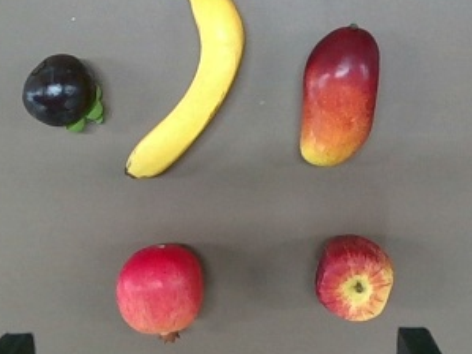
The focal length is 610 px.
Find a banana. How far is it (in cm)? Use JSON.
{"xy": [217, 19], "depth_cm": 51.5}
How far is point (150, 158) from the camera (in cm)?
53.3
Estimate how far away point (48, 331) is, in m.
0.597
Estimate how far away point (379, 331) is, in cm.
58.6
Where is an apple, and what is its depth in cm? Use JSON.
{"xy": [354, 283], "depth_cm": 51.8}
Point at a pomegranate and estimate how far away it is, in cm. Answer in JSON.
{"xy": [161, 286], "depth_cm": 51.9}
